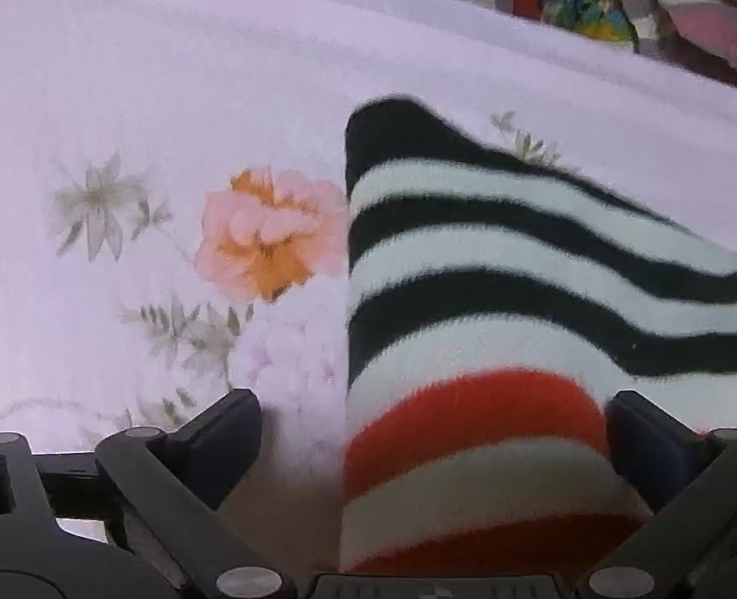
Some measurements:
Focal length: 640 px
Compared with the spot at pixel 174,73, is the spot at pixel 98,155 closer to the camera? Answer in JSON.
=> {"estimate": true}
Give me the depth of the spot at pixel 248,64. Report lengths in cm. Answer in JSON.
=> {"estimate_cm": 27.6}
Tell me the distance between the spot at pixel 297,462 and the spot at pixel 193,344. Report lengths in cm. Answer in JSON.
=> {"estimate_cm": 4.9}
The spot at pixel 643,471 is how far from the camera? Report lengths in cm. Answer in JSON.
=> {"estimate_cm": 11.6}
